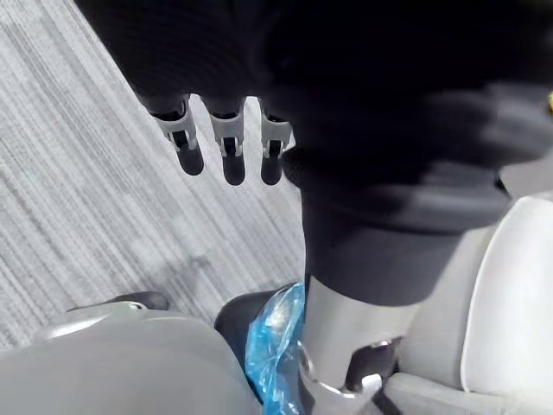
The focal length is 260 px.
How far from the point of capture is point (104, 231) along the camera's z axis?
514 mm

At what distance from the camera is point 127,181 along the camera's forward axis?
1.794 ft

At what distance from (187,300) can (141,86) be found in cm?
55.0

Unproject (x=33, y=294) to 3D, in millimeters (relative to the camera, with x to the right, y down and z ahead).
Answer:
(-431, 135, 450)

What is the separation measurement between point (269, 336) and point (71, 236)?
1.381 ft

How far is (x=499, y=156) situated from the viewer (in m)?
0.05

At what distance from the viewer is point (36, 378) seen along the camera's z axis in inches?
6.90

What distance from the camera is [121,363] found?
0.649ft

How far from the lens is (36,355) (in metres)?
0.20

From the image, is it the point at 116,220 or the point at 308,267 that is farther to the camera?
the point at 116,220

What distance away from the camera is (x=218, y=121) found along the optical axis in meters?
0.13

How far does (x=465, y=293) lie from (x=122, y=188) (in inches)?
29.87

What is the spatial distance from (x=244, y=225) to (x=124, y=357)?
0.46 m

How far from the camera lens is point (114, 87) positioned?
56.6cm

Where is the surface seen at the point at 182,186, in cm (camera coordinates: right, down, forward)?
(-22.8, -6.8, 59.7)

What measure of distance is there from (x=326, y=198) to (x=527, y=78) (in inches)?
1.49

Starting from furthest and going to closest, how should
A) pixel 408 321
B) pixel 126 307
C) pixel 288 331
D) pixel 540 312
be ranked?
pixel 540 312, pixel 288 331, pixel 126 307, pixel 408 321

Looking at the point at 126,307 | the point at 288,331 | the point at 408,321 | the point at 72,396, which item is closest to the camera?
the point at 408,321

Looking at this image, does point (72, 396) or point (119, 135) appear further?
point (119, 135)

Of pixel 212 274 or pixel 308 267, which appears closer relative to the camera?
pixel 308 267

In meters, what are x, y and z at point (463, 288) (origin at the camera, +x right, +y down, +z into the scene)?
(0.400, 0.159, 0.575)

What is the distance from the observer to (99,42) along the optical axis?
56.8 centimetres

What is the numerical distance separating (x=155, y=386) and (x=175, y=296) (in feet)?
1.27
